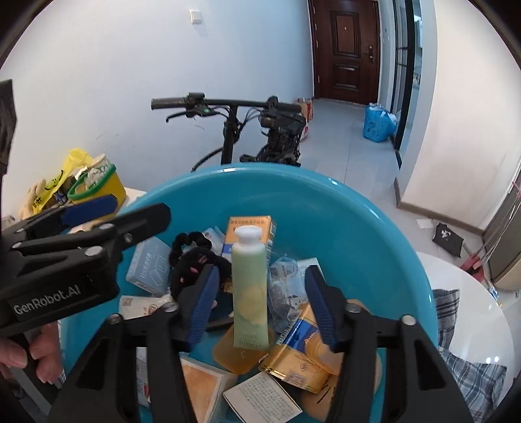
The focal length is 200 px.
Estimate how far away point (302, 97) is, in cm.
252.9
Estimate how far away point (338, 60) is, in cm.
243.4
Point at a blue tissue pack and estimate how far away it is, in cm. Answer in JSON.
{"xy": [149, 269], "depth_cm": 19.5}
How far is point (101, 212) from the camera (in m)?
0.139
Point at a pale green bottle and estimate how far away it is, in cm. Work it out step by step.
Pixel: (248, 252)
Edges: (233, 288), (266, 287)
Size in the image = √((266 - 233)² + (288 - 287)²) = 33 px
True size ≈ 2.6 cm
Depth = focal length · true size / size in the image = 200 · 2.6 / 33 = 15.8 cm
